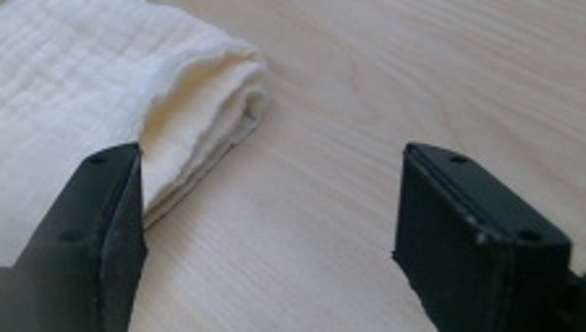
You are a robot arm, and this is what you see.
pixel (438, 139) z-depth = 20.9 cm
depth at pixel (3, 270) = 6.7 cm
front-most of pixel (56, 226), pixel (147, 215) = pixel (56, 226)
pixel (542, 129) z distance from camera = 20.8 cm
est. distance pixel (438, 139) to pixel (56, 226) = 15.9 cm
